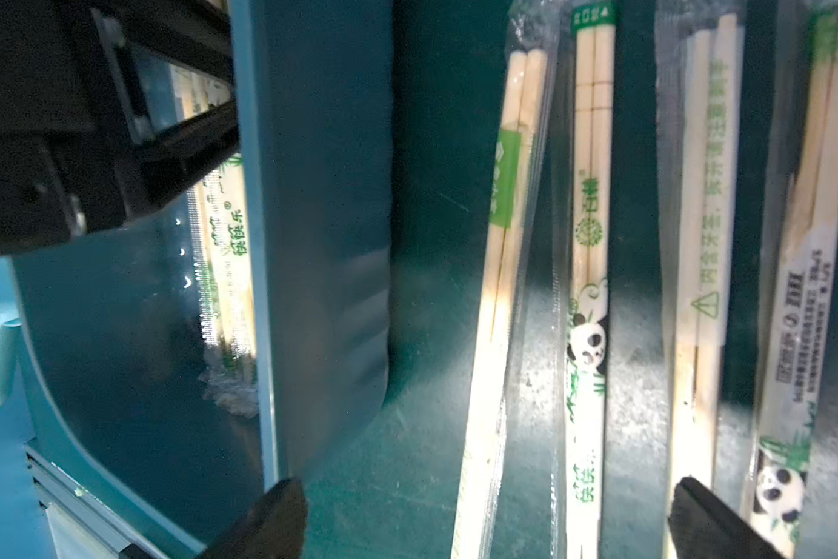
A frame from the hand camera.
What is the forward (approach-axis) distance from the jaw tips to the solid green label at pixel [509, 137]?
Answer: 2.7 inches
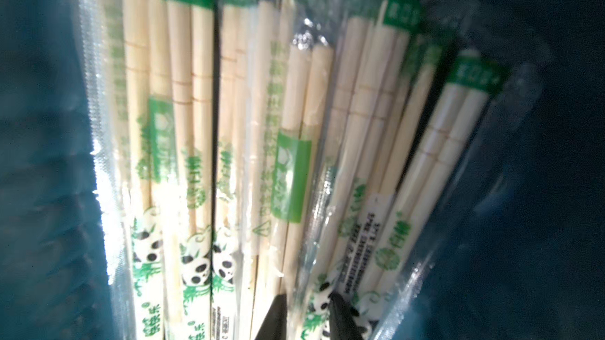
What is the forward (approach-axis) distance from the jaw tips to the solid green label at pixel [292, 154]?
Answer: 0.4 inches
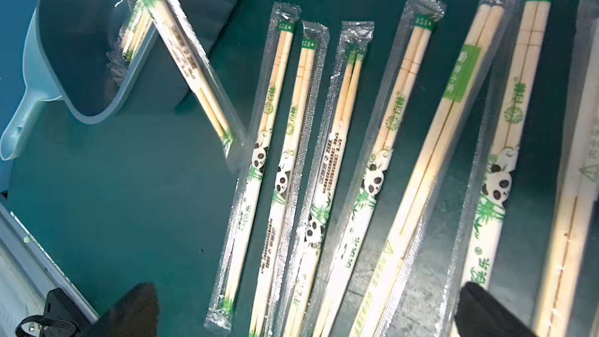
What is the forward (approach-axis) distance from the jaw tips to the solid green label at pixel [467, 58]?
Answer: 4.1 inches
